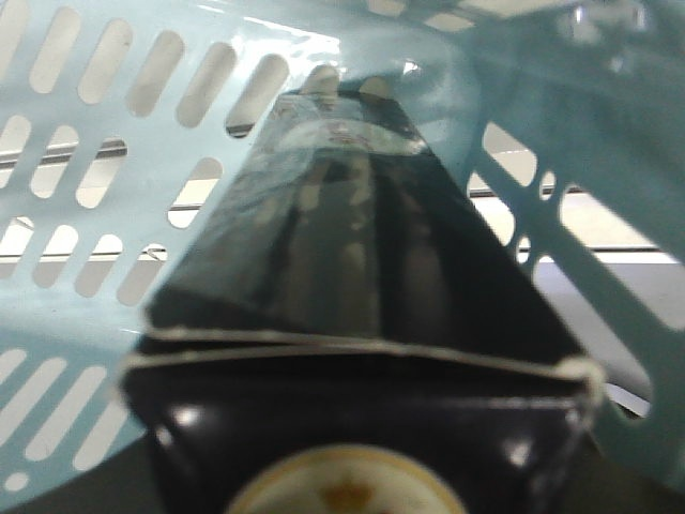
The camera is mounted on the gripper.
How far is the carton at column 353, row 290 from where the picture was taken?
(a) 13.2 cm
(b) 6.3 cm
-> (b) 6.3 cm
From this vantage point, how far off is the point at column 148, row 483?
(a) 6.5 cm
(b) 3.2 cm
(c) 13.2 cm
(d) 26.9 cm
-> (a) 6.5 cm
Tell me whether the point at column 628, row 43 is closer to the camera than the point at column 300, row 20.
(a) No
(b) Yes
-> (b) Yes
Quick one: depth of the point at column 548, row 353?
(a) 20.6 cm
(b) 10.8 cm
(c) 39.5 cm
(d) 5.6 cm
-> (d) 5.6 cm
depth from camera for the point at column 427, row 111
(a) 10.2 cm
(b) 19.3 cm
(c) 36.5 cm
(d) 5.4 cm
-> (b) 19.3 cm
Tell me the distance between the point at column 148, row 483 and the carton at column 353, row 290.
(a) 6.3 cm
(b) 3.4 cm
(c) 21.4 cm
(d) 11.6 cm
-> (b) 3.4 cm
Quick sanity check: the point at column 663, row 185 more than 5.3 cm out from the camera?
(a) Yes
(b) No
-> (a) Yes
